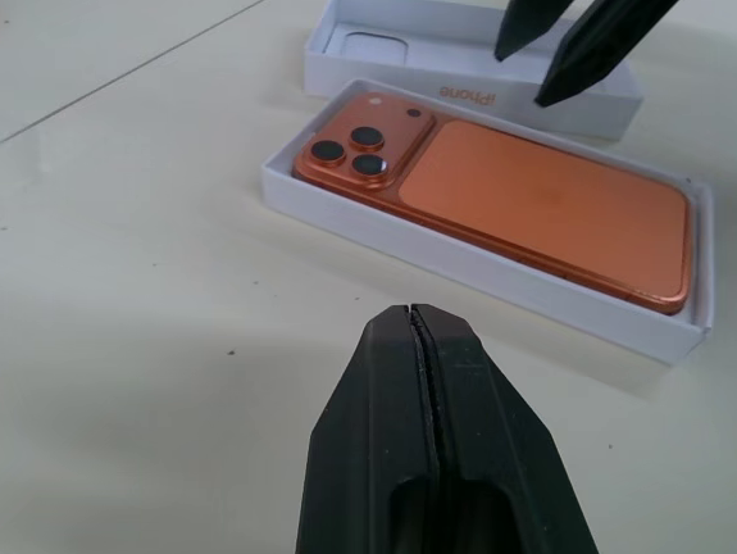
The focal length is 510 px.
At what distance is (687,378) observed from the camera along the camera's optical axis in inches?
6.81

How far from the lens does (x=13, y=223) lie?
19.9 cm

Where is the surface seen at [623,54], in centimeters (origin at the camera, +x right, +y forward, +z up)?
(11.2, 22.1, 9.8)

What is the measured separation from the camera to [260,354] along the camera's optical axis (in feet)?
0.543

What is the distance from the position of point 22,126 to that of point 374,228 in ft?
0.605

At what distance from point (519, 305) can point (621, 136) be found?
0.453ft

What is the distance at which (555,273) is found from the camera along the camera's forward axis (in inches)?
7.18

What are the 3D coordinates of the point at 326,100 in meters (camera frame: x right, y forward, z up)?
(-0.023, 0.275, 0.096)

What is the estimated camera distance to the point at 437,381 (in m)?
0.069

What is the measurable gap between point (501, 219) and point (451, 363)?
13.3 centimetres

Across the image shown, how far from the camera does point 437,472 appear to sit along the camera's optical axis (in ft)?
0.192

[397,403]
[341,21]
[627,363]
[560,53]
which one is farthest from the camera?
[341,21]

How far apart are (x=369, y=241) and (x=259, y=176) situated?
0.064 meters

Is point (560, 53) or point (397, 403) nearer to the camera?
point (397, 403)

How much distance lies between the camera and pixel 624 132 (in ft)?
0.884

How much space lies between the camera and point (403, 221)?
191 millimetres

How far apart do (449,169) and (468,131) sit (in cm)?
3.4

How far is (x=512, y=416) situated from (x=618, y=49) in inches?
8.37

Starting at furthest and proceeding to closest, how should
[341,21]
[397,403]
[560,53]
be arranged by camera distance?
[341,21]
[560,53]
[397,403]

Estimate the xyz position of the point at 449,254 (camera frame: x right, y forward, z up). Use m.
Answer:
(0.030, 0.190, 0.008)

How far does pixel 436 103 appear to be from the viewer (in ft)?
0.805

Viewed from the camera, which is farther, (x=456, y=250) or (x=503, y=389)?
(x=456, y=250)

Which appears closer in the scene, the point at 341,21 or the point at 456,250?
the point at 456,250
